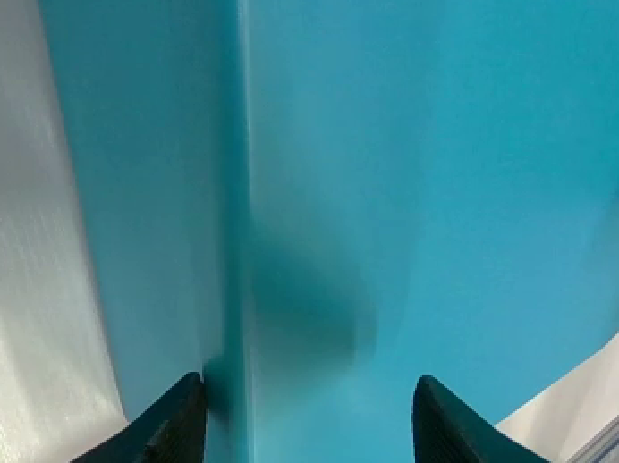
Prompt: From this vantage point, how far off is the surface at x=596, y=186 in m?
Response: 0.188

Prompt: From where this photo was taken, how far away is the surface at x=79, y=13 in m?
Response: 0.128

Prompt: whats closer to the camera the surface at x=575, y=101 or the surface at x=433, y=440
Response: surface at x=433, y=440

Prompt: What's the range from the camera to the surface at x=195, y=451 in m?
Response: 0.125

